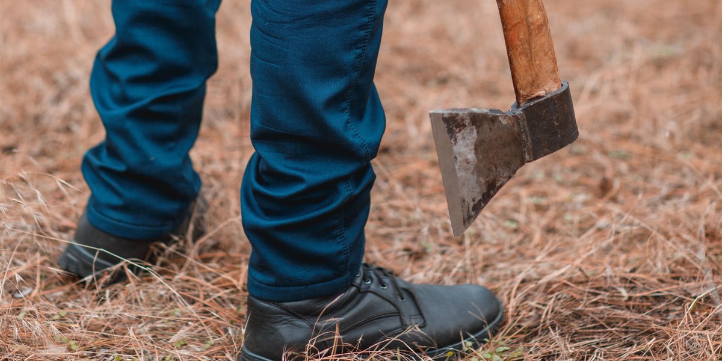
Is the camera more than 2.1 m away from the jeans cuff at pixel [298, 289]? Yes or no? no
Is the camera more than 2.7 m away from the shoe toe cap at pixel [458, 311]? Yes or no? no
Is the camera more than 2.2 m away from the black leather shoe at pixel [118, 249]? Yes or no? no
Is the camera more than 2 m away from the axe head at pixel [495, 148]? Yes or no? no
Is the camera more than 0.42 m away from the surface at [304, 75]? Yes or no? yes
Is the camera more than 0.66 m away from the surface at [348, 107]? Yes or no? yes
